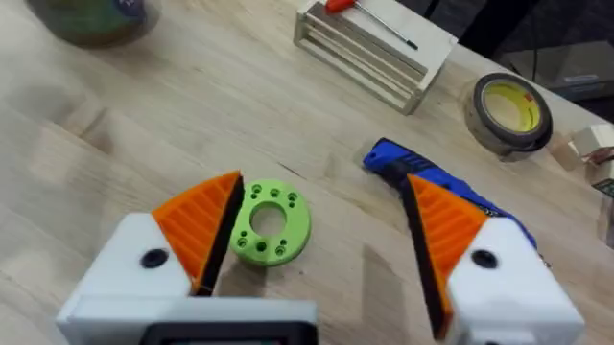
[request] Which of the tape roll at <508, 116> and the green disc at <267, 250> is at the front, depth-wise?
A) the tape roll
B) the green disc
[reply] B
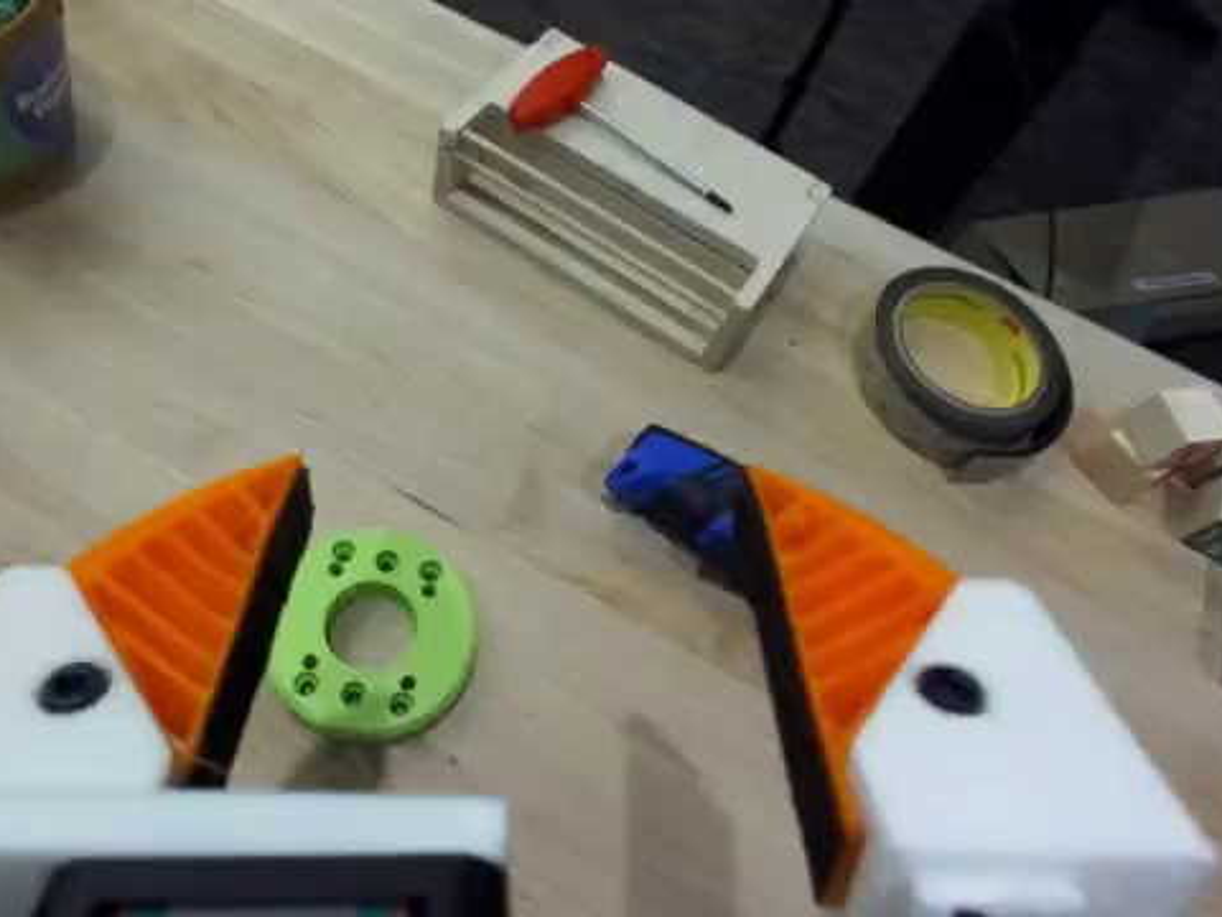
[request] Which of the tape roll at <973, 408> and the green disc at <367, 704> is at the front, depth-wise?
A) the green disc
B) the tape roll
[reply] A
